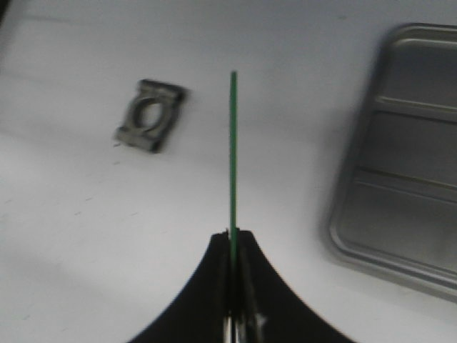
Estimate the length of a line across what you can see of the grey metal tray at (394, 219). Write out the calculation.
Physical span ≈ 14.4 cm
Edge pixels: (393, 32), (393, 270)
Apparent span = 270 − 32 = 238 px
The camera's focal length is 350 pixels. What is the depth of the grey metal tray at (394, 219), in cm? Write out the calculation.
Distance = focal length × physical span ÷ apparent span = 350 × 14.4 ÷ 238 = 21.2 cm
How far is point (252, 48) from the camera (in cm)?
26.4
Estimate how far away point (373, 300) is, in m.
0.203
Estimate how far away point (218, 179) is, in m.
0.253
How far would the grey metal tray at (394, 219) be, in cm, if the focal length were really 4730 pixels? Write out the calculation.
Distance = focal length × physical span ÷ apparent span = 4730 × 14.4 ÷ 238 = 286.2 cm
